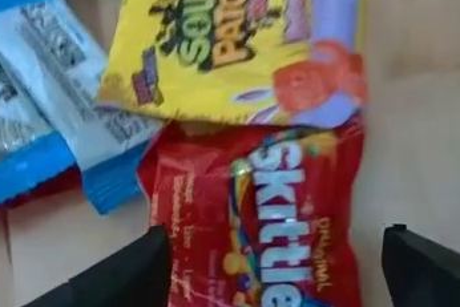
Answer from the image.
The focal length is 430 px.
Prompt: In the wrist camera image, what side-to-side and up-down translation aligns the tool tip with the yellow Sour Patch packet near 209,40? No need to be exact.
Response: 0.02 m to the left; 0.05 m up.

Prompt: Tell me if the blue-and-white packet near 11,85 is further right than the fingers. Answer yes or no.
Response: No.

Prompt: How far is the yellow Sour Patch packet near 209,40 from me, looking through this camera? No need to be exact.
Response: ~0.13 m.

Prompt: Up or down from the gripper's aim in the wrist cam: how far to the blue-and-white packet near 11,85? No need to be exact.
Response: 0.03 m up.

